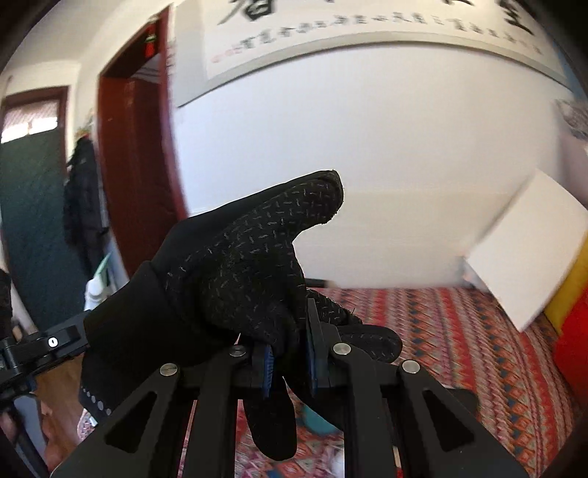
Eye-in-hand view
Operator: How far off is the patterned bedspread near [441, 331] from the surface at [152, 152]? Tell me briefly.
Robot: The Euclidean distance from the surface at [152, 152] to the patterned bedspread near [441, 331] measures 224.1 cm.
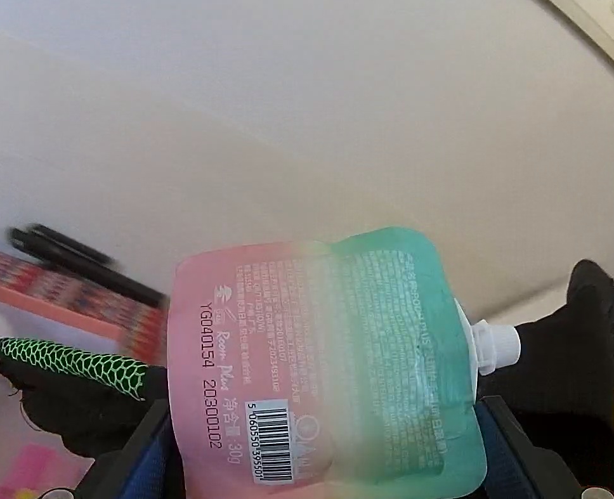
Operator: How far off is the surface at [371, 489] from the surface at [263, 409]? Tell me briefly.
Robot: The Euclidean distance from the surface at [263, 409] to the surface at [371, 489] measures 3.5 cm.
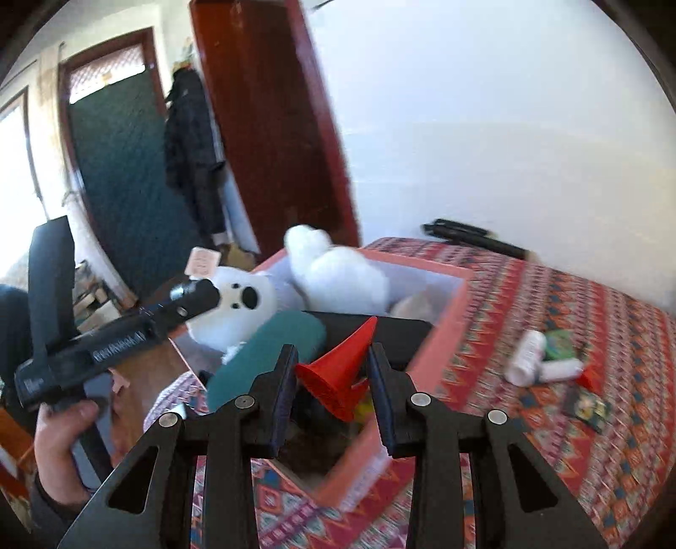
Operator: How far off is the surface at [304, 346] from the surface at [195, 188]? Tell me briefly.
Robot: The Euclidean distance from the surface at [195, 188] to the surface at [304, 346] measures 173.3 cm.
